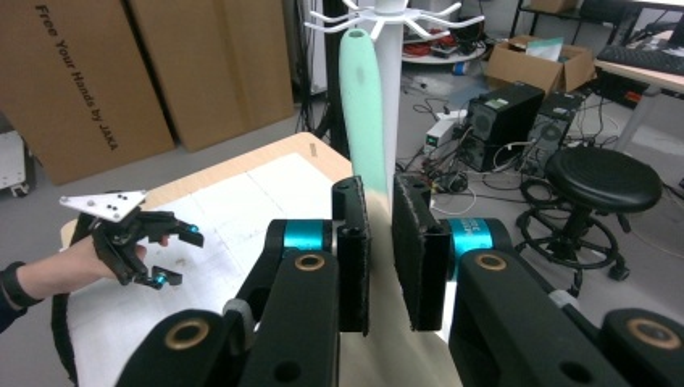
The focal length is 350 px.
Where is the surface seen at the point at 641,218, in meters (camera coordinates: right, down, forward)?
(1.371, 0.116, 1.591)

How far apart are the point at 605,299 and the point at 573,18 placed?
86.78 inches

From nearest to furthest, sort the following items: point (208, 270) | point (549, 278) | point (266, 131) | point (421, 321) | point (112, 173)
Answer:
point (421, 321)
point (208, 270)
point (549, 278)
point (112, 173)
point (266, 131)

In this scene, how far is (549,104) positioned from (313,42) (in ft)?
4.707

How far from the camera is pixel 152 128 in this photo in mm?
1991

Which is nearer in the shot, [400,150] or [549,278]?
[549,278]

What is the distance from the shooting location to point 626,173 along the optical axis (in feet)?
3.493

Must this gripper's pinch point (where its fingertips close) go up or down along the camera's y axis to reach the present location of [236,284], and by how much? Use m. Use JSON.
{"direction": "down", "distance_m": 0.141}

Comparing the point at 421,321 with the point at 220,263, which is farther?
the point at 220,263

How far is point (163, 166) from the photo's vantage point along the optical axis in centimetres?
200.3

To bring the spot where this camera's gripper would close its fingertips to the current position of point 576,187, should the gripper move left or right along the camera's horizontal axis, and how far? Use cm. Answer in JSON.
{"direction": "right", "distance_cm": 69.4}

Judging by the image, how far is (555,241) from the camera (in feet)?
4.286

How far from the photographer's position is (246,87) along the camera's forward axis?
2122 millimetres

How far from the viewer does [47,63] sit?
1564mm

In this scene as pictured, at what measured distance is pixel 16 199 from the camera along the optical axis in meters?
1.826

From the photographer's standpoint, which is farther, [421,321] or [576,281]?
[576,281]

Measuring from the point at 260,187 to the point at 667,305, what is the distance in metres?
1.489

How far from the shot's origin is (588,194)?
102.2cm

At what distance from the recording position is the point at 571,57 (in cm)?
239.6

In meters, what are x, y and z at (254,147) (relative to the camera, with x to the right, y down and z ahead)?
(-0.533, -0.278, 2.141)

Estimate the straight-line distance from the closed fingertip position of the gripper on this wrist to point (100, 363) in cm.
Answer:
53.8

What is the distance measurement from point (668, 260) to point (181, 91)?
238.2 centimetres

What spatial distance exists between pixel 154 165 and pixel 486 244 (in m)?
2.239

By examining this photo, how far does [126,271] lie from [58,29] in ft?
5.503

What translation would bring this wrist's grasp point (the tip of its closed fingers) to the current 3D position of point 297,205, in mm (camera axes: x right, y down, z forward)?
(-97, 19, 596)

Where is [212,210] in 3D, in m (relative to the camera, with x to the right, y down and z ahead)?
(-0.260, 0.035, 0.705)

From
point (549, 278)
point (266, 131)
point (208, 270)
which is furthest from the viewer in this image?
point (266, 131)
